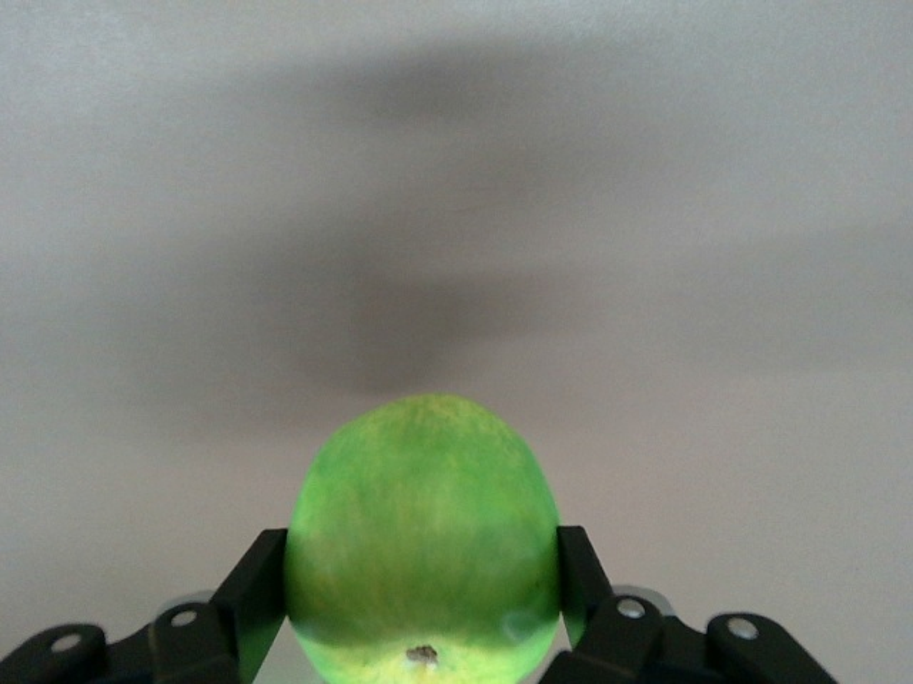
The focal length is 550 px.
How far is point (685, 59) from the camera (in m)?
0.249
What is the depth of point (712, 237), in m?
0.290
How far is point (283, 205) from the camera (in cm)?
30.6
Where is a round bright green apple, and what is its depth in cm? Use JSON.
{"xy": [422, 545], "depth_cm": 12.6}
